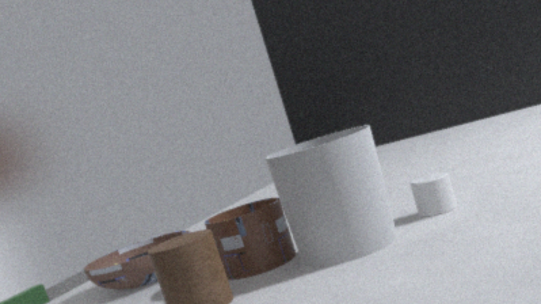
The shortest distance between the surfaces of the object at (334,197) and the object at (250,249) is 0.01 m.
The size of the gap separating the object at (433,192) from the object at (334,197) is 0.03 m.
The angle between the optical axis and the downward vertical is 86°.
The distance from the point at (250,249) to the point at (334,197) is 0.09 m.
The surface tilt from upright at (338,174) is 2°.
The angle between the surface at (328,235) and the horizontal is 87°.
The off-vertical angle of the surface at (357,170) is 2°.
